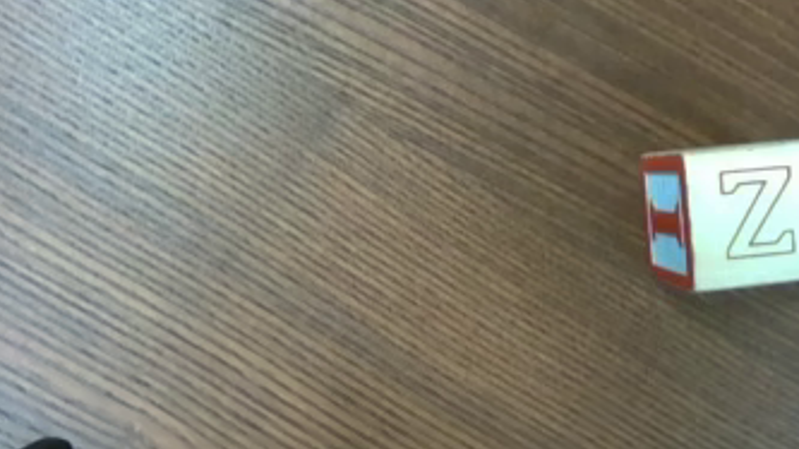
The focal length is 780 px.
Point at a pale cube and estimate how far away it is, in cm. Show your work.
Pixel: (735, 195)
Opposite edges: (730, 147), (742, 286)
Apparent size = √((742 − 730)² + (286 − 147)²) = 140 px
True size ≈ 2.9 cm
Depth = focal length × true size ÷ apparent size = 780 × 2.9 ÷ 140 = 16.2 cm
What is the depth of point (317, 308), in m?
0.187
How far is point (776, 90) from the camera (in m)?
0.195
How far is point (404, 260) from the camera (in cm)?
18.8
